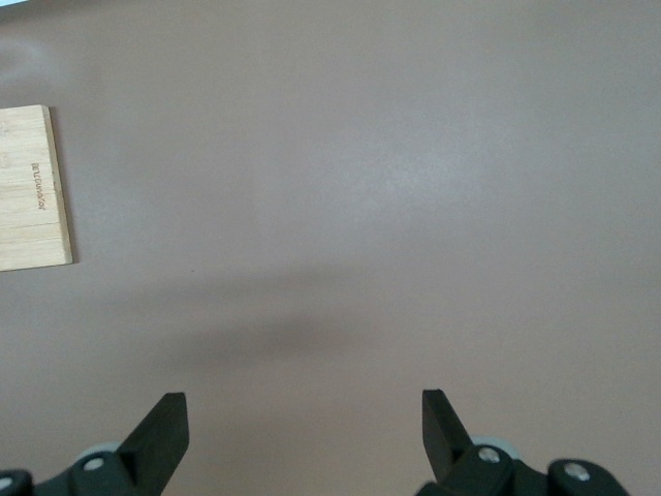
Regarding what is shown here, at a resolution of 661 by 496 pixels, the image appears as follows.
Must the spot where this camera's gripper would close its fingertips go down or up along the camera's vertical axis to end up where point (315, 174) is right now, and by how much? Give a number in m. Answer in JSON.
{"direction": "up", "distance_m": 0.171}

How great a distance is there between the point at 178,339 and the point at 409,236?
39.0 cm

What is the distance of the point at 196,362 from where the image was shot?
24.49 inches

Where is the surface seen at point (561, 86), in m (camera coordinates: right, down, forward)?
(0.327, -0.234, 0.567)

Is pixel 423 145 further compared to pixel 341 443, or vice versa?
pixel 341 443

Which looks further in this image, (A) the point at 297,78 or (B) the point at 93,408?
(B) the point at 93,408

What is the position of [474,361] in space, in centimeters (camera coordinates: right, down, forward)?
(21.6, 17.0, 60.7)

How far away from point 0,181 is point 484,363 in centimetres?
77.0

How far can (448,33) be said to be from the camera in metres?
0.566

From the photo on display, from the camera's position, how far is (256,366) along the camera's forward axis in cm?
61.9

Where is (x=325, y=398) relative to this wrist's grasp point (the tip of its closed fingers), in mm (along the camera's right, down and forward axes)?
(0, 171, 456)

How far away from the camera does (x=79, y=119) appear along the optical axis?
23.38 inches

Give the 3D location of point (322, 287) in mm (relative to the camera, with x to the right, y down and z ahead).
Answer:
(-15, 58, 605)

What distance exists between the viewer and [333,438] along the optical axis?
0.625 metres

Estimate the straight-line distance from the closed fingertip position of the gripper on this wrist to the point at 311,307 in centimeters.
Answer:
44.6

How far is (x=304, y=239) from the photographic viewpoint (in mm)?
600

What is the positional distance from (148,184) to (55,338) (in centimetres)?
28.9

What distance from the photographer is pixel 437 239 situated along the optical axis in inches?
23.34

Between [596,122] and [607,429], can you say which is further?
[607,429]

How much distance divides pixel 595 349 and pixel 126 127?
2.561 ft

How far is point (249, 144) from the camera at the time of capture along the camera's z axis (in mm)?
590

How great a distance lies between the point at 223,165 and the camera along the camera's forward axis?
59.4cm

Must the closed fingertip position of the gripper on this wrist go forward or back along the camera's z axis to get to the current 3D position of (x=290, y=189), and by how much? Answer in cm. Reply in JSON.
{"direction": "forward", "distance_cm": 43.0}

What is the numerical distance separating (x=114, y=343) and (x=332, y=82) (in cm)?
52.2

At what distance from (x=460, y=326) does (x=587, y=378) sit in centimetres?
21.2
